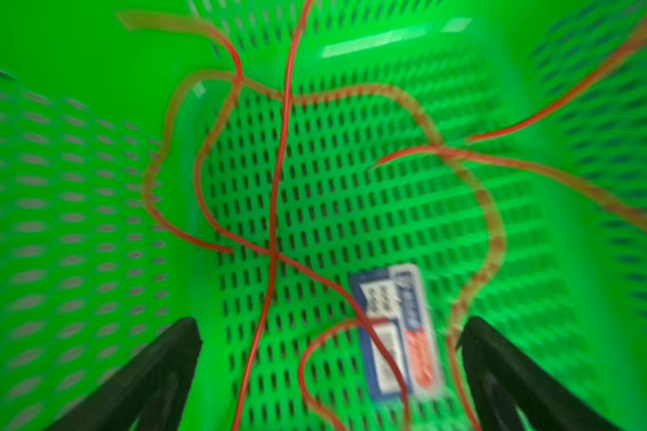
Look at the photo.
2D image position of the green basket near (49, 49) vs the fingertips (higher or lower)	higher
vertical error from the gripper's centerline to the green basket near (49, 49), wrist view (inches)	3 up
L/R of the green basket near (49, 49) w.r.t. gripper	left
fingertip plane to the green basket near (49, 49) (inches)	2
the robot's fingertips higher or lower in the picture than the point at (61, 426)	higher
